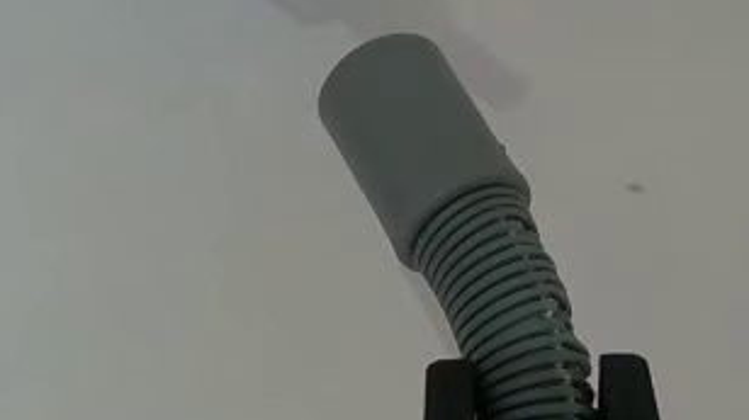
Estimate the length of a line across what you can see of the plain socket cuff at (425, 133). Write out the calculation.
Actual size ≈ 2.6 cm
Opposite edges: (358, 178), (474, 102)
Size in pixels = √((474 - 358)² + (178 - 102)²) = 139 px
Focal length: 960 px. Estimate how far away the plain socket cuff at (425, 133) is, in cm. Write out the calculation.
Distance = focal length × actual size / size in pixels = 960 × 2.6 / 139 = 18.0 cm
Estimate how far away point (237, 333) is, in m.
0.278
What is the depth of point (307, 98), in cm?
34.8
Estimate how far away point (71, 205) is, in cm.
30.2
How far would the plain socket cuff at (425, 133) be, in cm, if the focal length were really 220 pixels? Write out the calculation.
Distance = focal length × actual size / size in pixels = 220 × 2.6 / 139 = 4.1 cm
